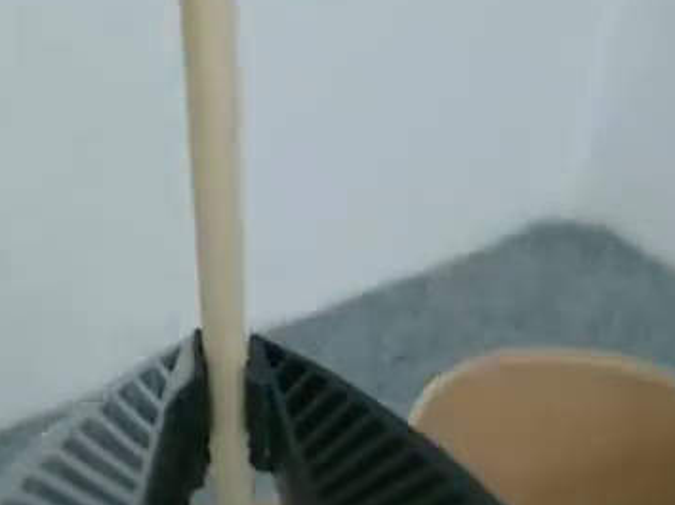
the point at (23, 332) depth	0.44 metres
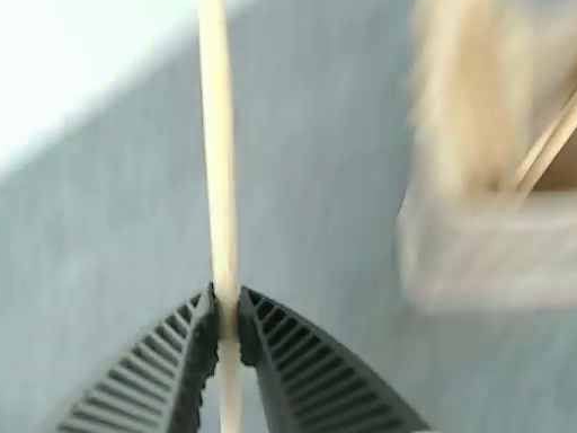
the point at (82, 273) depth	0.38 metres
